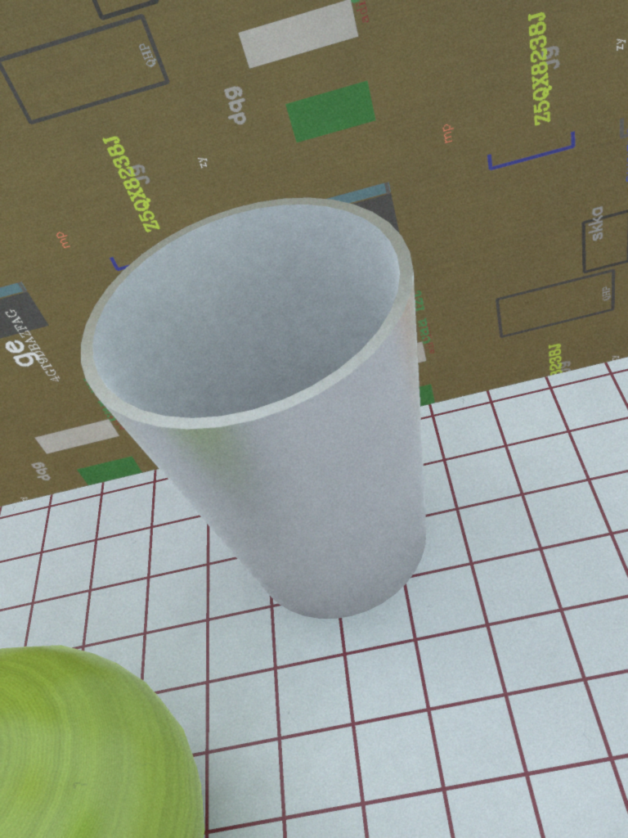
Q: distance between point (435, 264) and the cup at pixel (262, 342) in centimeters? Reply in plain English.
approx 44.4 cm
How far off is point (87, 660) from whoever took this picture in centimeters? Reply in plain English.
Around 18.8 cm.
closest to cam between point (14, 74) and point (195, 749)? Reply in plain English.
Point (195, 749), it seems.
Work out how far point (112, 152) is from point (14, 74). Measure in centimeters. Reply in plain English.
My estimate is 7.7 cm.
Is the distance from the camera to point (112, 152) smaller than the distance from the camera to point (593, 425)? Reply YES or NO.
NO
